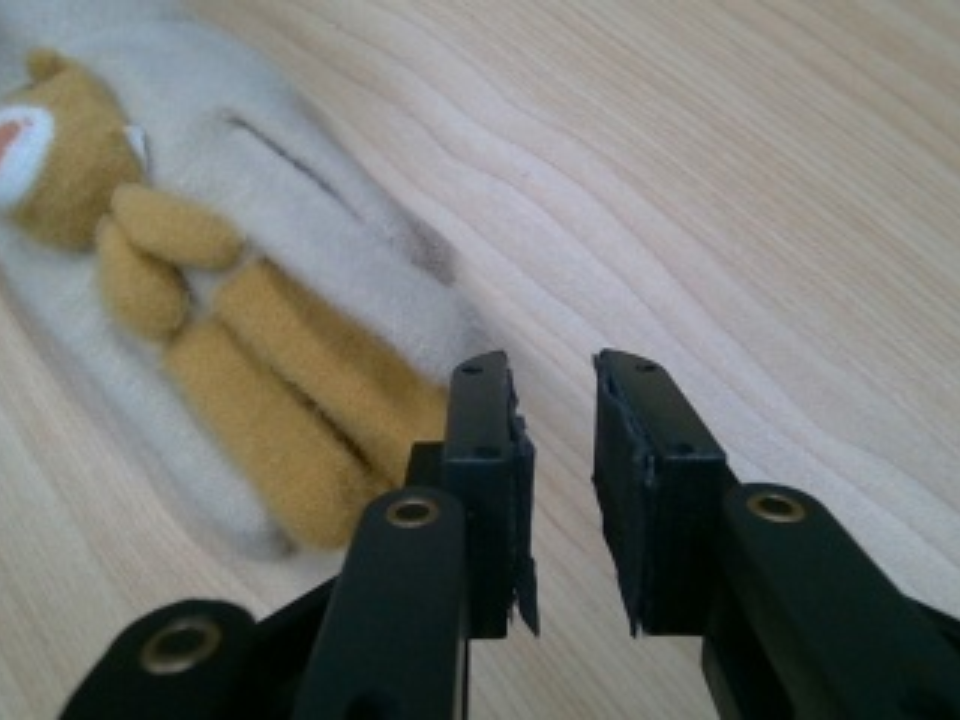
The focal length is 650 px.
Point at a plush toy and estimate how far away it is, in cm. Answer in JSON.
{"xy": [217, 262], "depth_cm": 14.9}
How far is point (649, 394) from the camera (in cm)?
8.6
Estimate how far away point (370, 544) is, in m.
0.065
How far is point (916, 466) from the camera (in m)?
0.165
